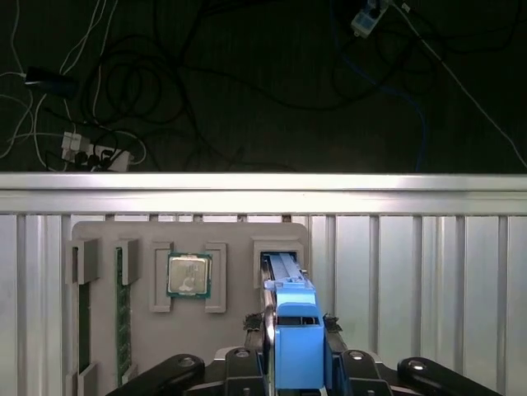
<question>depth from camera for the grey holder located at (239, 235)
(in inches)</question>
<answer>11.1 in</answer>
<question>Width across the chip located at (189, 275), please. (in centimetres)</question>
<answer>3.6 cm</answer>
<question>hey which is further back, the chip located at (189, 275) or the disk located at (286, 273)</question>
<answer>The chip</answer>
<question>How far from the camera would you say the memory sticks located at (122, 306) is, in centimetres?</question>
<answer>26.6 cm</answer>
